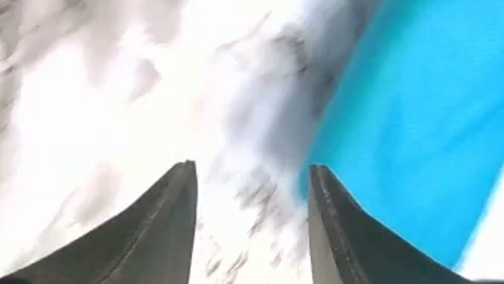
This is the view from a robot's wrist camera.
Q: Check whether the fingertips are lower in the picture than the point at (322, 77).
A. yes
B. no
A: A. yes
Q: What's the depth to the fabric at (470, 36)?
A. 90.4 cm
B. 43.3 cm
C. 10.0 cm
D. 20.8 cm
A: D. 20.8 cm
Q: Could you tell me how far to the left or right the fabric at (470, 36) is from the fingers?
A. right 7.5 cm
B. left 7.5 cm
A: A. right 7.5 cm
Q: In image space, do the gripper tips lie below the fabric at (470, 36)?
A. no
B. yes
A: B. yes
